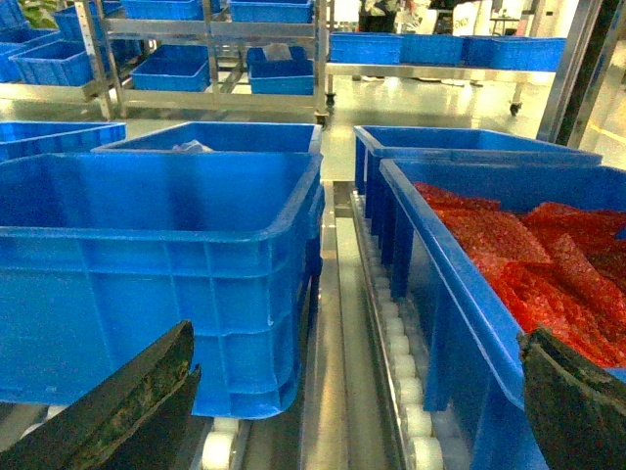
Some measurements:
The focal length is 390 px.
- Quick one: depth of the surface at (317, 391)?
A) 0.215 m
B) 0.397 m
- B)
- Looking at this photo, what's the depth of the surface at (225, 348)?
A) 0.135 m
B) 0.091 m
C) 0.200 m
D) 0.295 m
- D)
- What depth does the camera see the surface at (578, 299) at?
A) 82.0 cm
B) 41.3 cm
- B)
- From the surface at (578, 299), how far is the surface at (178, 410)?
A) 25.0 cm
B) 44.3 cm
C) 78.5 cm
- B)
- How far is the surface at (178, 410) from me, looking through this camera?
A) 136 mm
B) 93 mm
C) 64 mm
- B)
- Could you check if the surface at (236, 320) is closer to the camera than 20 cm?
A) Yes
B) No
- B)
